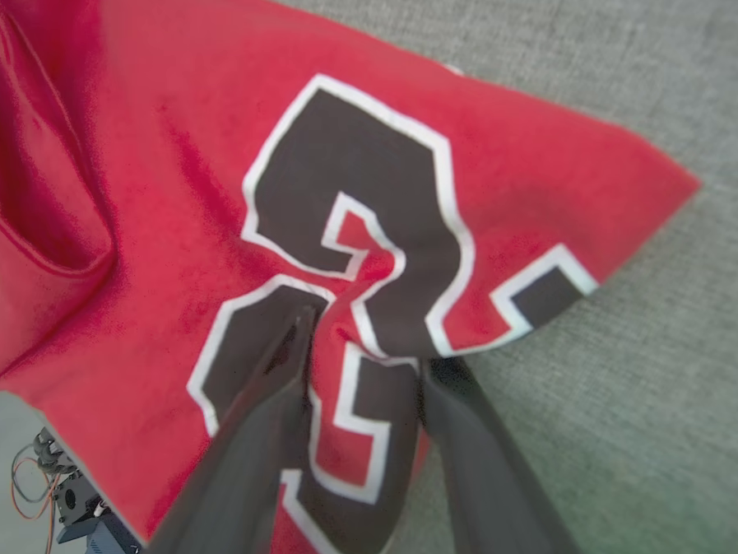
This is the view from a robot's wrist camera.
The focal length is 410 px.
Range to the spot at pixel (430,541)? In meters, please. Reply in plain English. Looking through the camera, the spot at pixel (430,541) is about 0.095 m away.
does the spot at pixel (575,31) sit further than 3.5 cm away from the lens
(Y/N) Y.
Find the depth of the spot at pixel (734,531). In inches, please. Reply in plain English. In this image, the depth of the spot at pixel (734,531) is roughly 2.8 in.
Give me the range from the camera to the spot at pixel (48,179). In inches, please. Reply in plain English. Looking through the camera, the spot at pixel (48,179) is about 5.4 in away.
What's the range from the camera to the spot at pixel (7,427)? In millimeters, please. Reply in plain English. Looking through the camera, the spot at pixel (7,427) is about 910 mm away.
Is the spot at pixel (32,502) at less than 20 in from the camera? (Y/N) N.
